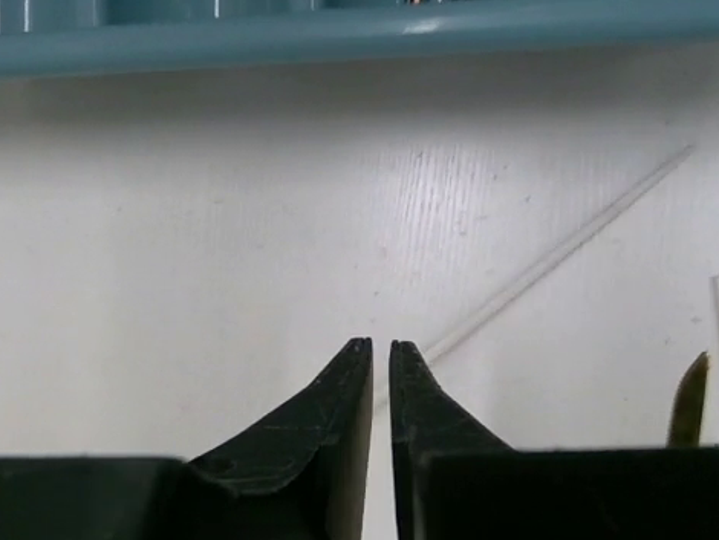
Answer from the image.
distance camera to point x=263, y=83: 35.4 centimeters.
distance camera to point x=620, y=101: 30.7 centimeters.
distance camera to point x=491, y=507: 3.1 centimeters.
distance camera to point x=536, y=262: 31.7 centimeters.
distance camera to point x=202, y=439: 36.4 centimeters.
distance camera to point x=193, y=92: 36.4 centimeters.
point x=351, y=159 distance to camera: 34.2 centimeters.
